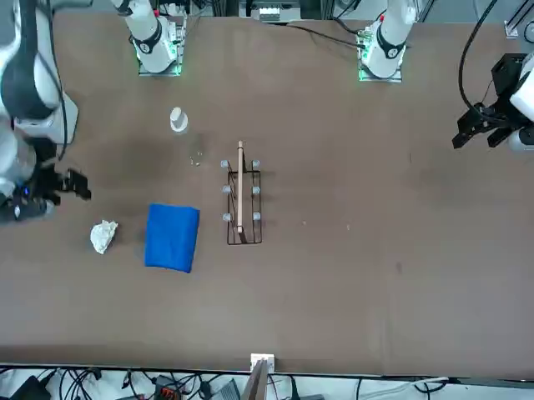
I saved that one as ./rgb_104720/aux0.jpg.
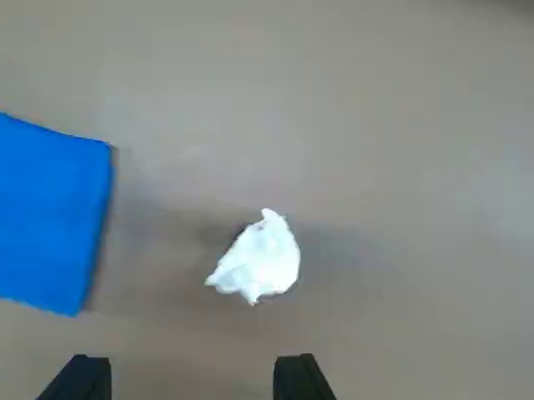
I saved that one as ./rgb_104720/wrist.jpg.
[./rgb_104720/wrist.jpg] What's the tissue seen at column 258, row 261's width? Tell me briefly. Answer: Something like 7.4 cm.
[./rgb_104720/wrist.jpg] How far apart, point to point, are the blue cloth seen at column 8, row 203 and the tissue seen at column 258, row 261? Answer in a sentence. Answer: That's roughly 25.7 cm.
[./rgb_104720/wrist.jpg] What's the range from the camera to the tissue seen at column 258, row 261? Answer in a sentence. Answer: I'd say 39.6 cm.
